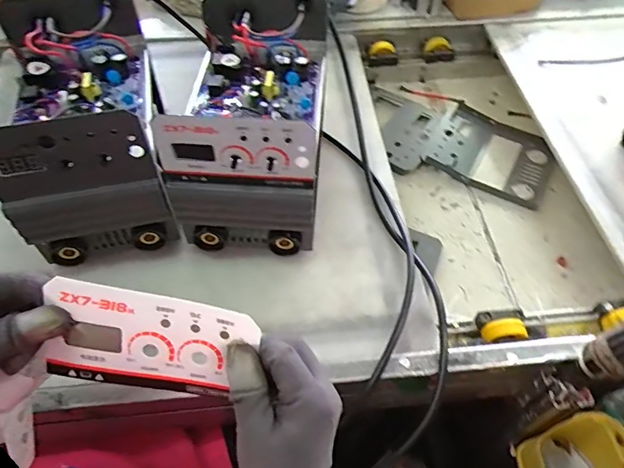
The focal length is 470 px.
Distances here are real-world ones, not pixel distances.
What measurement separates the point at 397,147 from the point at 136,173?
1.362ft

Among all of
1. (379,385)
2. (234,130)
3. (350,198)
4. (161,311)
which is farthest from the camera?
(350,198)

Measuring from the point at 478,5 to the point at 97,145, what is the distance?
0.71 m

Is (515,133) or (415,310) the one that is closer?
(415,310)

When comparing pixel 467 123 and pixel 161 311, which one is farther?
pixel 467 123

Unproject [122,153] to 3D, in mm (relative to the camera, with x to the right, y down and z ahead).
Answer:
(-180, -77, 447)

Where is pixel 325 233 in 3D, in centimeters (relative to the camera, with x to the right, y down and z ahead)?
(1.6, -0.1, 57.7)

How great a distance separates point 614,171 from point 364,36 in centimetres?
45.5

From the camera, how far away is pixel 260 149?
432 mm

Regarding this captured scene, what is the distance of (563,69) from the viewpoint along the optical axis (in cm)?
77.2

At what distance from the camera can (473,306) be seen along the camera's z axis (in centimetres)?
59.5

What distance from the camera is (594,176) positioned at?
2.106ft

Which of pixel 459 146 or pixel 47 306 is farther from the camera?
pixel 459 146

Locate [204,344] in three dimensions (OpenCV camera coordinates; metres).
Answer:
(-0.073, 0.075, 0.318)

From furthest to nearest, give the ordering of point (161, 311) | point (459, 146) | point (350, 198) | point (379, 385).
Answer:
point (459, 146)
point (350, 198)
point (379, 385)
point (161, 311)

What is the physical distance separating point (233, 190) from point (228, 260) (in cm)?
11.1

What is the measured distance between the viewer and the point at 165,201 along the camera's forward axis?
48.5 cm

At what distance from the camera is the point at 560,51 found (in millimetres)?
805

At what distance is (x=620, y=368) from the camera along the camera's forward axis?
1.378ft

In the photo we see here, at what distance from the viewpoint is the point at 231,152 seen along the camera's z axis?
1.430 feet

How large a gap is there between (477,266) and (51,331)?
0.51 meters

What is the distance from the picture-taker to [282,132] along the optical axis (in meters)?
0.42

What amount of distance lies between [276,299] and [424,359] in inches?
6.92
